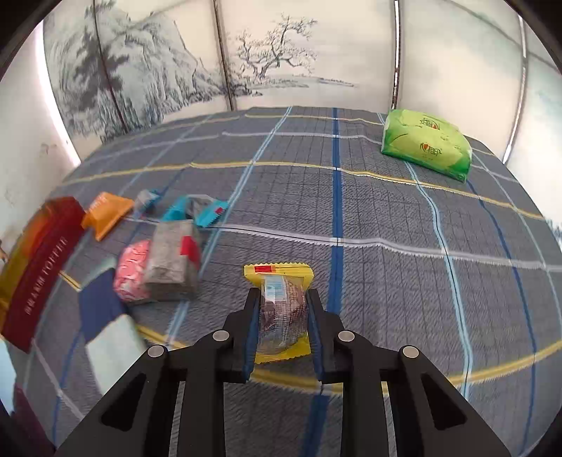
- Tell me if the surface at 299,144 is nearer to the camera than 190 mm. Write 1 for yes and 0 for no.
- 0
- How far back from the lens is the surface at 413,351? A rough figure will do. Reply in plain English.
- Looks like 64 mm.
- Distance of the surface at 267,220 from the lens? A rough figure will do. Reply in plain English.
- Roughly 190 mm.
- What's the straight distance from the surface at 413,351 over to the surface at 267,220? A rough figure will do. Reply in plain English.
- About 154 mm.
